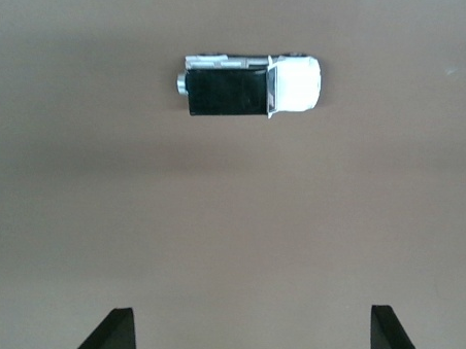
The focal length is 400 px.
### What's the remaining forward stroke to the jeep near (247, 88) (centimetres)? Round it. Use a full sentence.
The jeep near (247, 88) lies ahead of the gripper tips, along the gripper axis, by 20 centimetres.

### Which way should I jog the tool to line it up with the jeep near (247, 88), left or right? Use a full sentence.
To bring the tool in line with the jeep near (247, 88), nudge it left.

